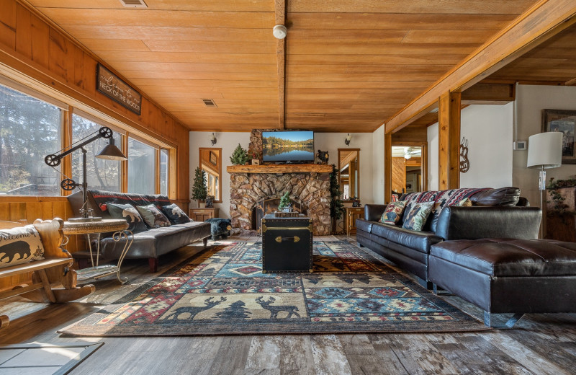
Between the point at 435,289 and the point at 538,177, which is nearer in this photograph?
the point at 435,289

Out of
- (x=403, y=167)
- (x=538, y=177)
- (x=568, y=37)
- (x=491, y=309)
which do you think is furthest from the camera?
(x=403, y=167)

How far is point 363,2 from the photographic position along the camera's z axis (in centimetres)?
211

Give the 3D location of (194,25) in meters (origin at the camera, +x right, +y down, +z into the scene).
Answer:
(-0.86, -1.48, 2.37)

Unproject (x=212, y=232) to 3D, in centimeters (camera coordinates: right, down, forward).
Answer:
(-140, 83, 478)

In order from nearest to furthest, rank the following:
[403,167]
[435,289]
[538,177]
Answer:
1. [435,289]
2. [538,177]
3. [403,167]

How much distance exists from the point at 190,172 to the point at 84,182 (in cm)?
376

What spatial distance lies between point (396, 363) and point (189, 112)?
484 centimetres

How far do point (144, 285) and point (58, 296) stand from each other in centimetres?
56

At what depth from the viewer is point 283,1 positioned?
2039 millimetres

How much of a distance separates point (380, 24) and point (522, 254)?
2.12 m

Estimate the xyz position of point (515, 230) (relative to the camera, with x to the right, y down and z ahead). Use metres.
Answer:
(1.80, 0.34, 2.04)

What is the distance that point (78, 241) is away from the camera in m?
2.67

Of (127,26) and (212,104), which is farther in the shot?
(212,104)

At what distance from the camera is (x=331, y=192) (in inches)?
230

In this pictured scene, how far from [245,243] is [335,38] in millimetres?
3314

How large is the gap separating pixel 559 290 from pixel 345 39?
252 cm

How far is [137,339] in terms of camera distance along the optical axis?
1384 millimetres

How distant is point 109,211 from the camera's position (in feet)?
9.10

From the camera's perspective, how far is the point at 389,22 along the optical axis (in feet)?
7.66

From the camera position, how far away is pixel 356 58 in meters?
2.94

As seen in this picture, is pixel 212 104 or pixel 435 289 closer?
pixel 435 289

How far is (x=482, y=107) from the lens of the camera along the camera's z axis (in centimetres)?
455
